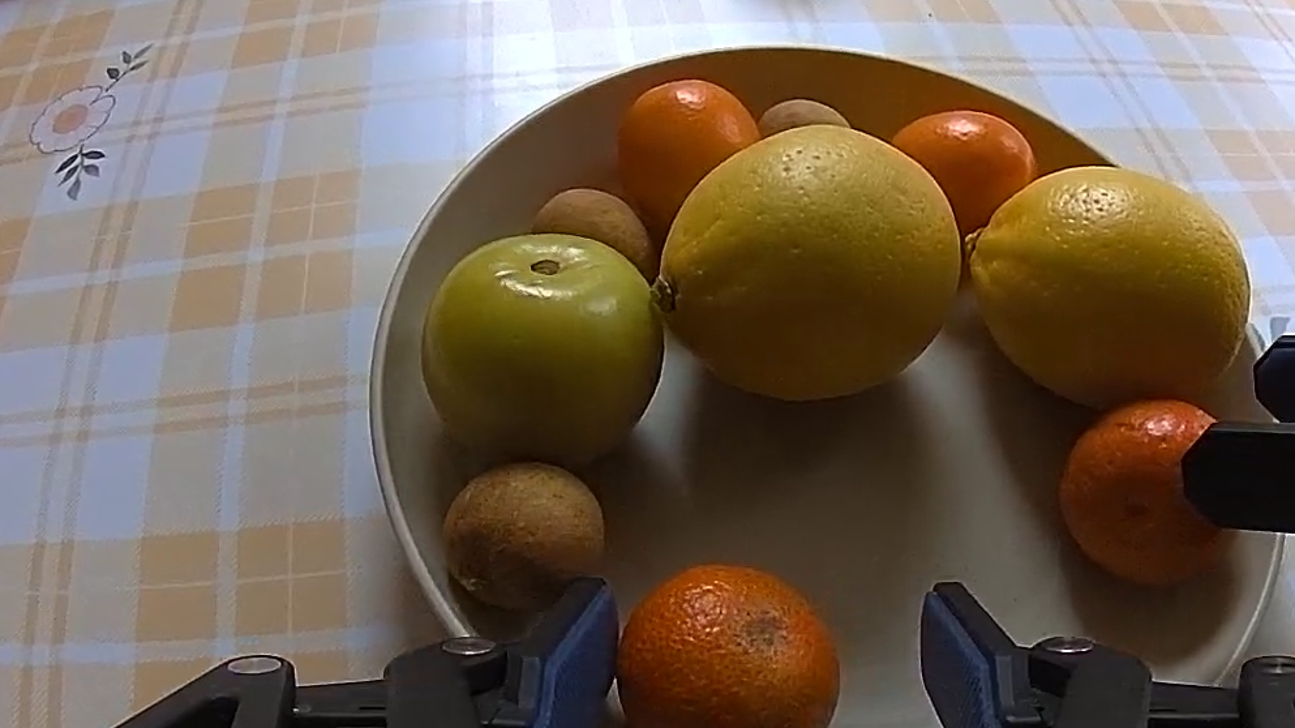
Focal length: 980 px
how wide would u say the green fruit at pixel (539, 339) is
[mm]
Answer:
Approx. 43 mm
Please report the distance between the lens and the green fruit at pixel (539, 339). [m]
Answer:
Approx. 0.163 m
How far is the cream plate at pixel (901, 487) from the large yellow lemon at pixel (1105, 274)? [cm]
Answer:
Approx. 6.1 cm
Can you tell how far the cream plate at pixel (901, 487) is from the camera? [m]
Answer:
Approx. 0.199 m
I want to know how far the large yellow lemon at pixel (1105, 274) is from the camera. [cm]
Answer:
Approx. 19.1 cm
